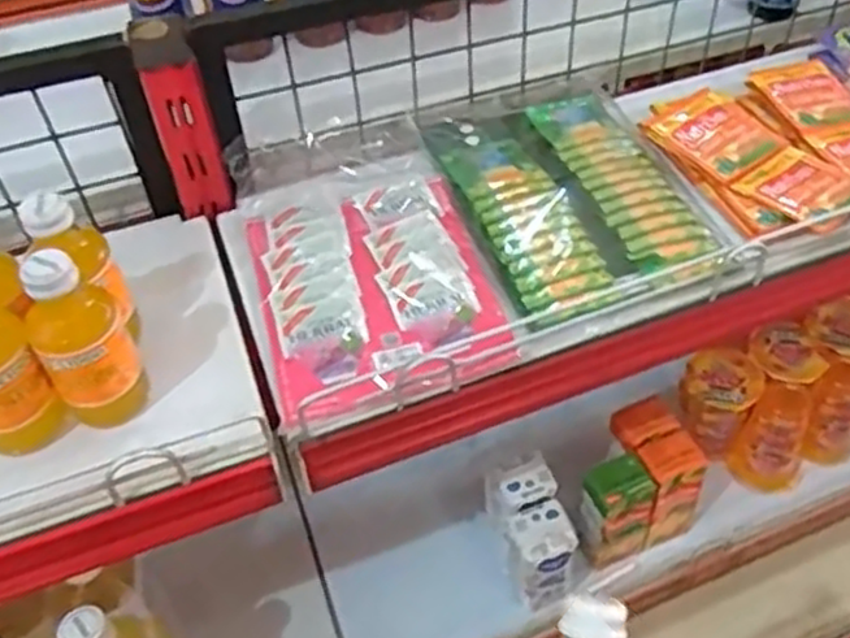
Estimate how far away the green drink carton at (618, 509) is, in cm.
75.5
